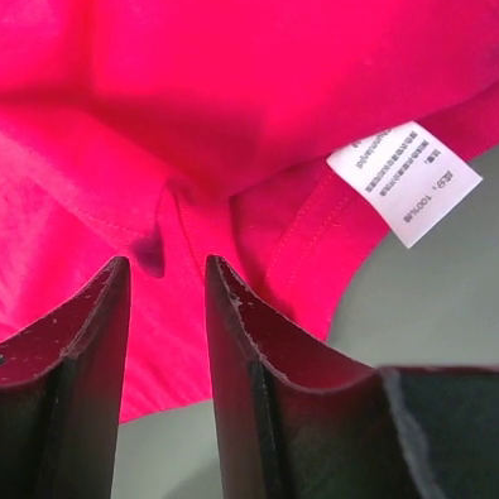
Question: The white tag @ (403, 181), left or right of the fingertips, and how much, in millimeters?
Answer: right by 63 mm

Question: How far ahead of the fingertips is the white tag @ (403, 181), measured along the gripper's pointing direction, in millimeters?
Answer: approx. 7 mm

